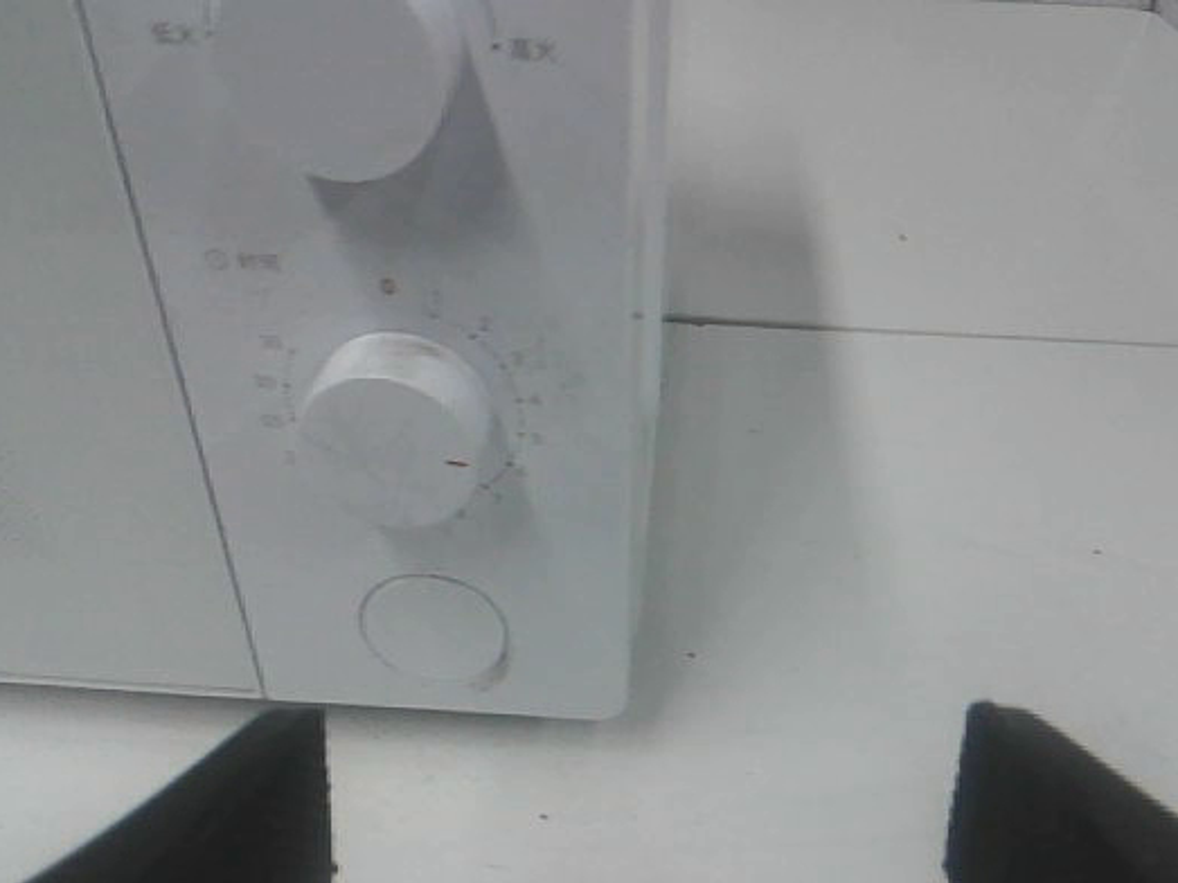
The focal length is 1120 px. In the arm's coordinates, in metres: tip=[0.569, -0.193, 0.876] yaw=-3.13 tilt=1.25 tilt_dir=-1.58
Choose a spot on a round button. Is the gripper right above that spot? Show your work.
Round button: at (435, 631)
Going straight down, the gripper lands: below the picture
Error right in the picture ~ -0.040 m
Error up in the picture ~ 0.118 m
Picture right, in the arm's axes = (cos(yaw), sin(yaw)) = (cos(-3.13), sin(-3.13)) = (-1.000, -0.012)
Picture up, in the arm's axes = (-sin(yaw), cos(yaw)) = (0.012, -1.000)
Move = error right * picture right + error up * picture up = -0.040 * (-1.000, -0.012) + 0.118 * (0.012, -1.000) = (0.041, -0.118) m
New position = tip + move = (0.569, -0.193) + (0.041, -0.118) = (0.610, -0.311) m
Length of the move = sqrt(0.041**2 + (-0.118)**2) = 0.125 m
Lined up (within 0.02 m)? 0.125 >= 0.02, so no
